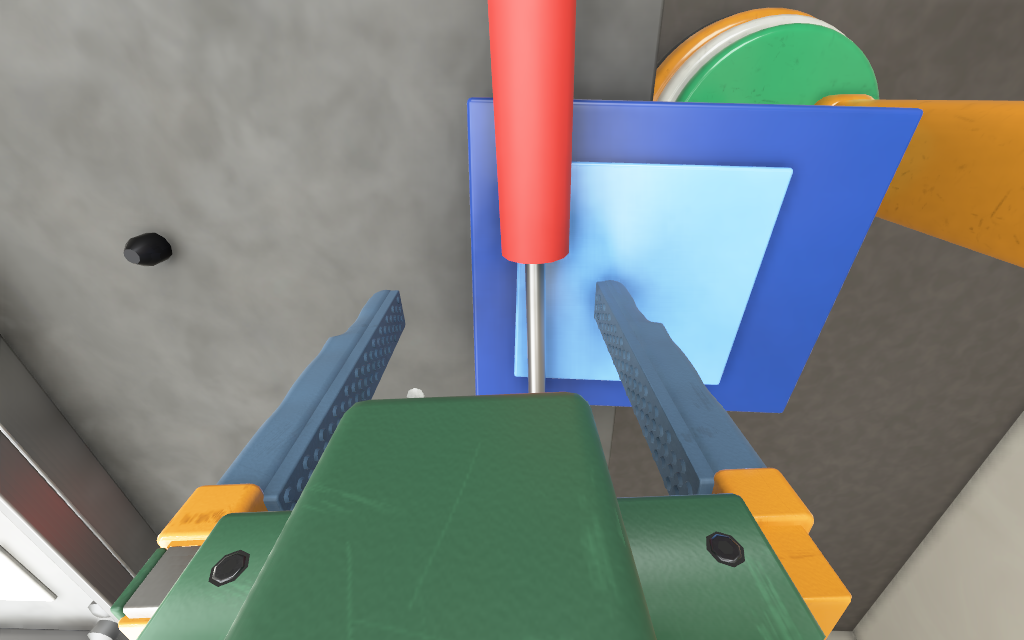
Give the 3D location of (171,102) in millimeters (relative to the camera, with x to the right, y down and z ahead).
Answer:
(-157, -100, 183)

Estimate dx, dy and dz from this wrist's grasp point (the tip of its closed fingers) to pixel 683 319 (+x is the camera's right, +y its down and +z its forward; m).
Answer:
(0.082, 0.007, 0.008)

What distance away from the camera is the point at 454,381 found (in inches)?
10.09

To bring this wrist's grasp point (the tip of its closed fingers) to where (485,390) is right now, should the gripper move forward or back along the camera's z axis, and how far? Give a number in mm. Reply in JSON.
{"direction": "forward", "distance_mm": 37}

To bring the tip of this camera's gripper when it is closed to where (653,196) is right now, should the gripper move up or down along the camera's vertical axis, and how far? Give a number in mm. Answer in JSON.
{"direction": "up", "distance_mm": 40}

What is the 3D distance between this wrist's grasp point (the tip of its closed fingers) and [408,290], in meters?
0.08

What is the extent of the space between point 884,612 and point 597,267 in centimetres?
245.7

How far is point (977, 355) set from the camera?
1091 millimetres

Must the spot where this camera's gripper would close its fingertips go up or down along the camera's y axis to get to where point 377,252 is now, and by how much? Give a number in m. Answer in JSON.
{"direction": "up", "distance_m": 0.030}

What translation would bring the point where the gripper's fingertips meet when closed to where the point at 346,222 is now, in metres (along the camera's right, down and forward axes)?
(-0.081, -0.044, 0.039)

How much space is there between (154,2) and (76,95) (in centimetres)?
6.2

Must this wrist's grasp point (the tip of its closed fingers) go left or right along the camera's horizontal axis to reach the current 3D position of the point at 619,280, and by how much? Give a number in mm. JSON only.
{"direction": "right", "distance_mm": 51}

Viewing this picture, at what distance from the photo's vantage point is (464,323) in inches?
9.25

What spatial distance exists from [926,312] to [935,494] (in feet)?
2.61

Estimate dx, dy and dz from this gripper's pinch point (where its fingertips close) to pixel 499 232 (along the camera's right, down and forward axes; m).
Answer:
(0.000, -0.029, -0.004)

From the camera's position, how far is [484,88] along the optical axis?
17.6cm

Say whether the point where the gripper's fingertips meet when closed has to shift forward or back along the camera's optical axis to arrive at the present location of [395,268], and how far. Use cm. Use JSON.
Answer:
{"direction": "forward", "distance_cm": 5.1}

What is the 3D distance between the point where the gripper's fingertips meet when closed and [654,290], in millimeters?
67

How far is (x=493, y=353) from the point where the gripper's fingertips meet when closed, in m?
0.04

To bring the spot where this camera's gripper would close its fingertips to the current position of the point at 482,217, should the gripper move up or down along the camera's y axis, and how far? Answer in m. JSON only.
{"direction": "up", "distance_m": 0.035}
